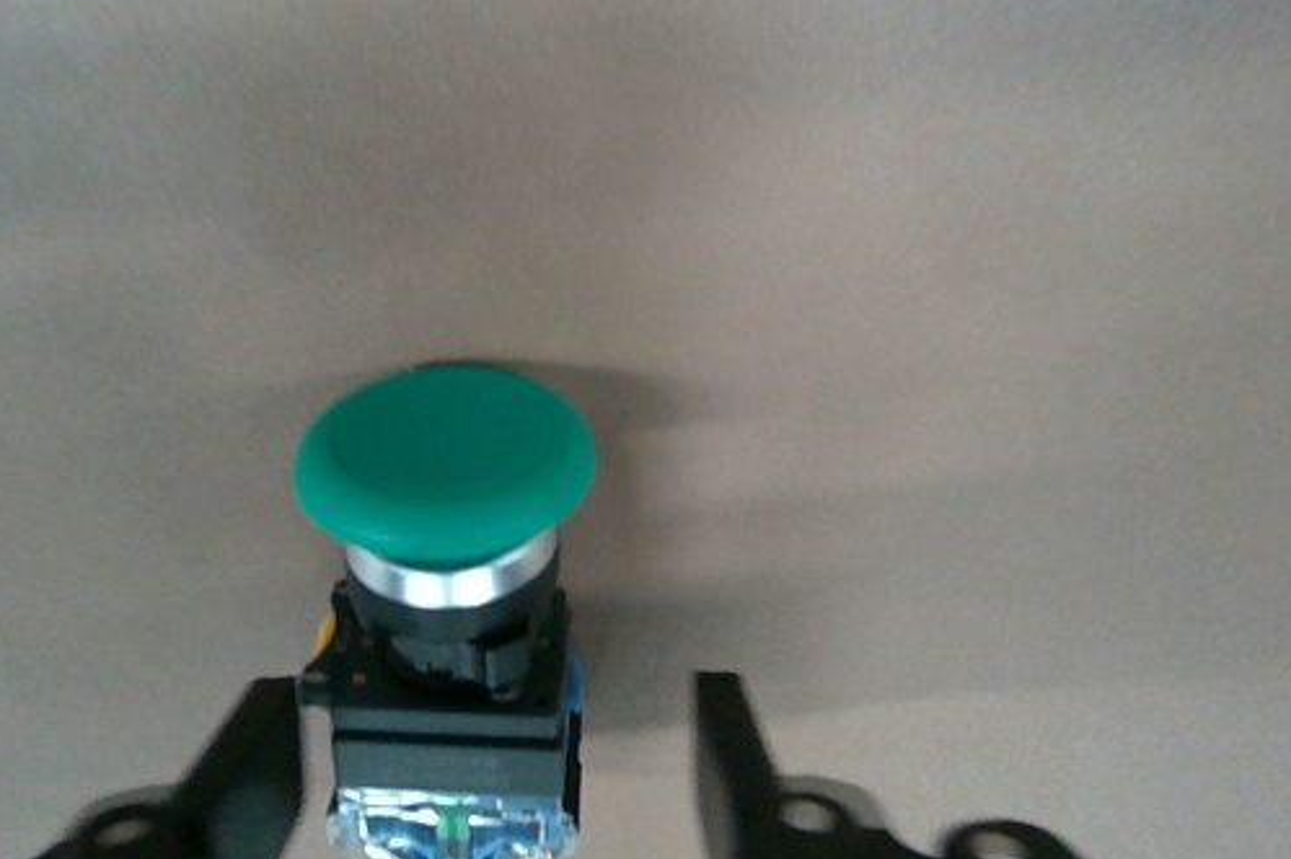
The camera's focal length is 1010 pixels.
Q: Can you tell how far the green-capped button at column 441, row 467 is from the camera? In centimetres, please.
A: approximately 12.6 centimetres
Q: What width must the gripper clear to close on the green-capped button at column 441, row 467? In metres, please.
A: approximately 0.038 metres
